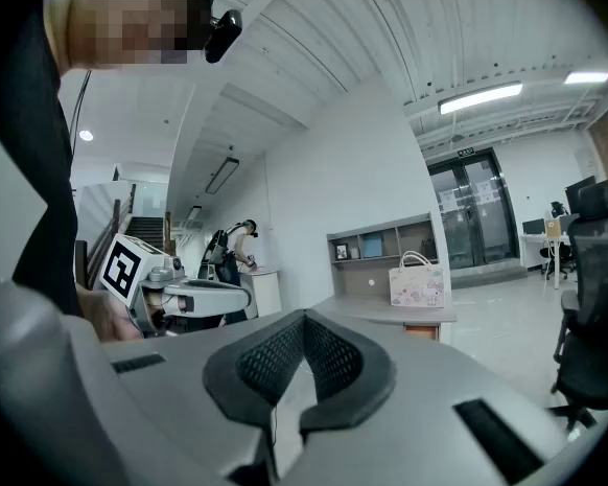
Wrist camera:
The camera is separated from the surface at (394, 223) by 1.1 metres.
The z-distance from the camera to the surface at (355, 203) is 1.4 metres.
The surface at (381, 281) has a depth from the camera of 1.3 metres.
